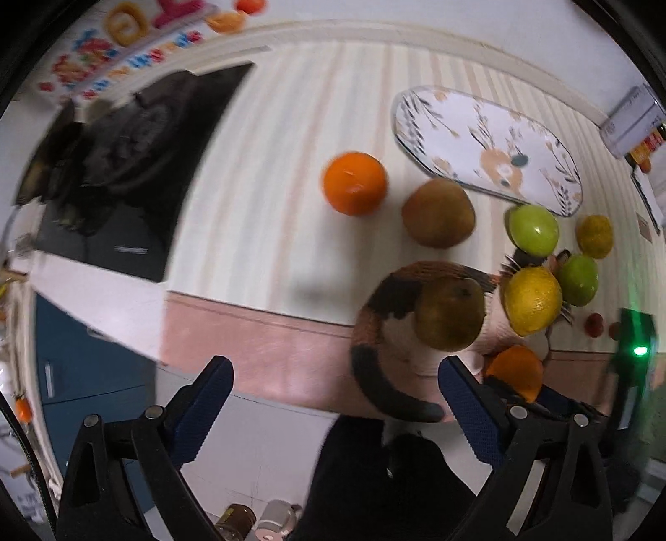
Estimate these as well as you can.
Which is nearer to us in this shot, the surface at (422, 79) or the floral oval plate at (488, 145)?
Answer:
the floral oval plate at (488, 145)
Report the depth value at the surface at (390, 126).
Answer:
25.2 cm
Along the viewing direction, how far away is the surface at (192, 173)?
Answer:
26.2 cm
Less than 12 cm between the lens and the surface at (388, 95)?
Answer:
no
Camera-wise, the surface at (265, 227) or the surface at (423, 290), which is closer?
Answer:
the surface at (423, 290)
